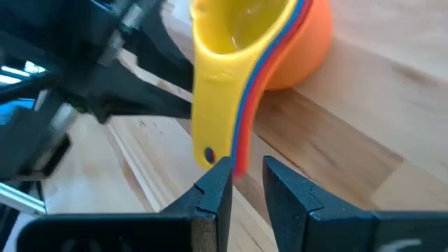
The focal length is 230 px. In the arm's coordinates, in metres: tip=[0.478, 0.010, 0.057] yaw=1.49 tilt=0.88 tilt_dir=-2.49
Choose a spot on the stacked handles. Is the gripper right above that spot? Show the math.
Stacked handles: at (209, 155)
Spot straight below the gripper: (300, 171)
Error right in the image ≈ -0.034 m
Error up in the image ≈ 0.008 m
Image right, in the arm's axes = (cos(yaw), sin(yaw)) = (cos(1.49), sin(1.49)) = (0.081, 0.997)
Image up, in the arm's axes = (-sin(yaw), cos(yaw)) = (-0.997, 0.081)
Move = error right × image right + error up × image up = -0.034 × (0.081, 0.997) + 0.008 × (-0.997, 0.081) = (-0.011, -0.033) m
Target = tip + move = (0.478, 0.010) + (-0.011, -0.033) = (0.467, -0.023) m
Distance to move = √((-0.011)² + (-0.033)²) = 0.035 m
Lined up (within 0.02 m)? 0.035 ≥ 0.02, so no
